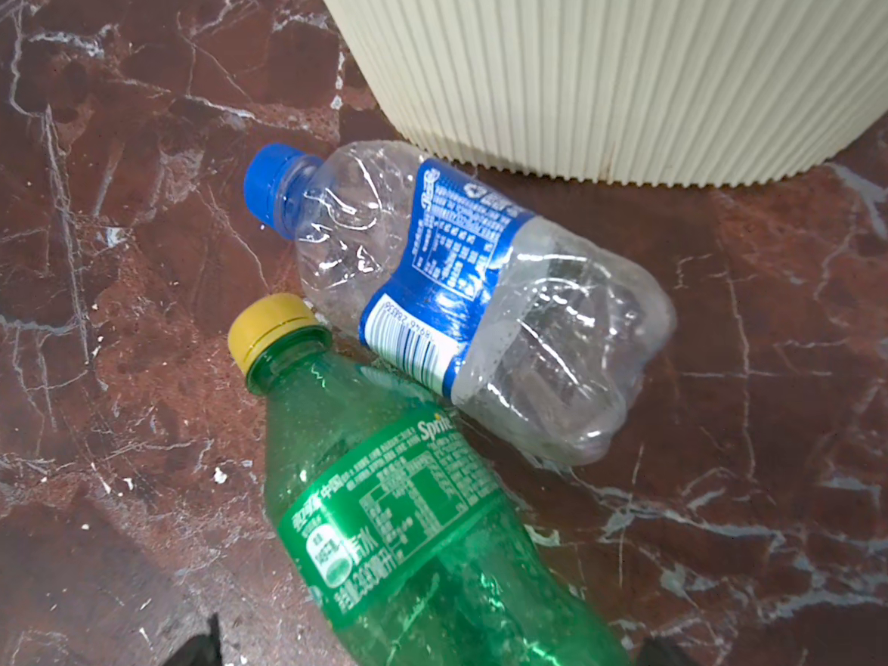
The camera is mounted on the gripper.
Between the yellow cap at <276, 315> and the bottle at <498, 664>, which has the smaller pixel column number, counting from the image's left edge: the yellow cap at <276, 315> or the bottle at <498, 664>?

The yellow cap.

If the bottle at <498, 664> rolls and bumps the yellow cap at <276, 315>, does the yellow cap at <276, 315> get pushed right or left as the camera sees it?

Left.

If a horizontal line swept down the image from its top edge, which would it touch first, the yellow cap at <276, 315> or the bottle at <498, 664>?

The yellow cap.

